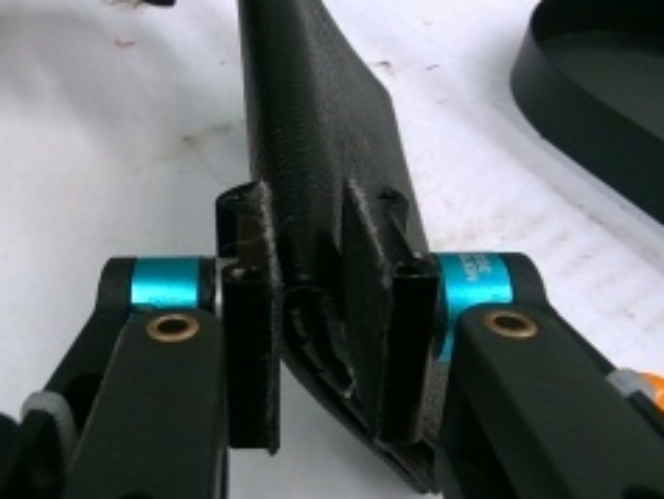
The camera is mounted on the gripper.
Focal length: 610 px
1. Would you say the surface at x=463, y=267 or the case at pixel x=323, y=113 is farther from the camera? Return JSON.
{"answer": "case at pixel x=323, y=113"}
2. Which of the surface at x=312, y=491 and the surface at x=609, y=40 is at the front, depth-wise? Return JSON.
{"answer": "surface at x=312, y=491"}
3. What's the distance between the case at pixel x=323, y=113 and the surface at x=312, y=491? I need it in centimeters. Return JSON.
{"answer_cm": 9.9}
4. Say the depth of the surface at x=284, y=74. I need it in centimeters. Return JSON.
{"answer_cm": 16.3}
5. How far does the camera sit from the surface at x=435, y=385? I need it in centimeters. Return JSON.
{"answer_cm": 9.3}
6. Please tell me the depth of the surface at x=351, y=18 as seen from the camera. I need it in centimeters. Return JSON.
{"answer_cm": 35.9}
